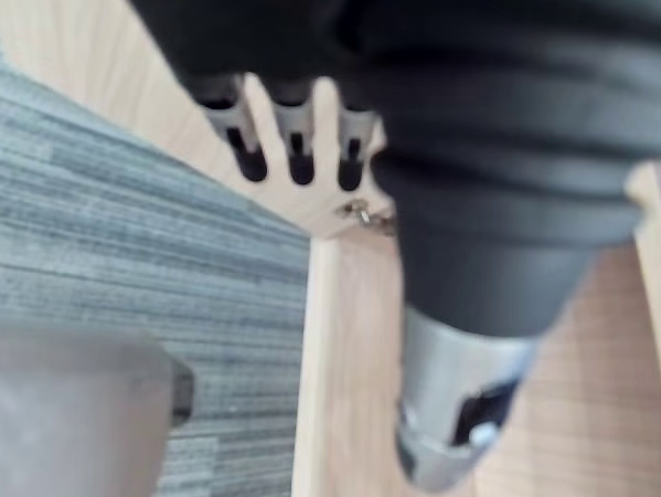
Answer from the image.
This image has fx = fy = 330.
[request] For this photo, is the spot at pixel (355,114) or the spot at pixel (439,406) closer to the camera? Reply in plain English.
[reply] The spot at pixel (439,406) is nearer.
[request] The spot at pixel (376,341) to the spot at pixel (439,406), how far (cm)? Reply in plain English.
[reply] About 45.8 centimeters, straight-line.
[request] From where this photo was taken, how far away is the spot at pixel (376,341) (cm)? Reply in plain English.
[reply] Approximately 53.1 centimeters.
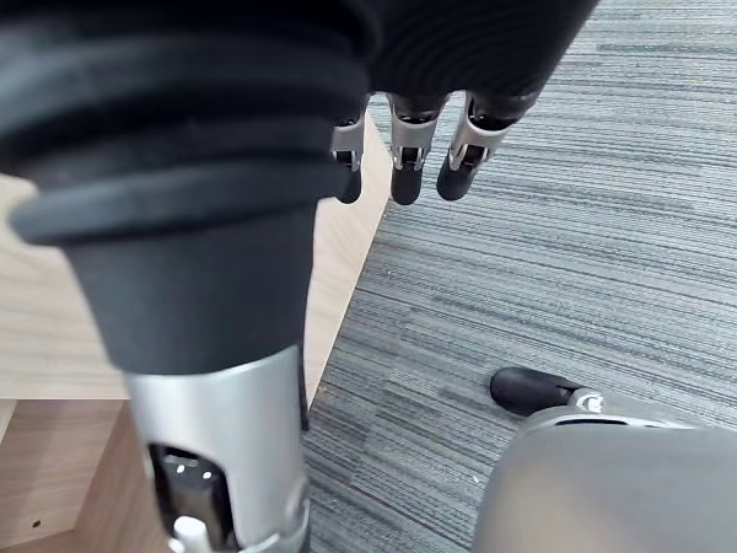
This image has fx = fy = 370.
[request] For this photo, is the spot at pixel (530,62) or the spot at pixel (614,266) closer to the camera? Reply in plain English.
[reply] The spot at pixel (530,62) is nearer.
[request] The spot at pixel (505,279) to the spot at pixel (614,266), how far (cm)? Reply in plain English.
[reply] About 14.9 centimeters, straight-line.
[request] From where this photo was taken, how far away is the spot at pixel (225,154) (cm)? Reply in plain English.
[reply] Approximately 4.6 centimeters.
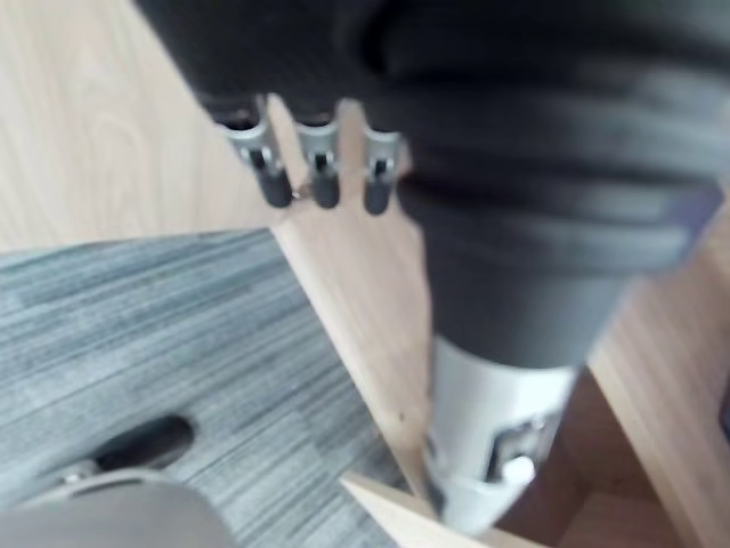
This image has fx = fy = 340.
[request] For this photo, is the spot at pixel (45,61) or the spot at pixel (353,453) closer to the camera? Reply in plain English.
[reply] The spot at pixel (45,61) is nearer.
[request] The spot at pixel (556,158) to the spot at pixel (501,397), how far (cm)? Reply in plain English.
[reply] About 4.8 centimeters, straight-line.
[request] From where this photo was taken, how far away is the spot at pixel (364,226) (cm)? Reply in plain English.
[reply] Approximately 66.2 centimeters.
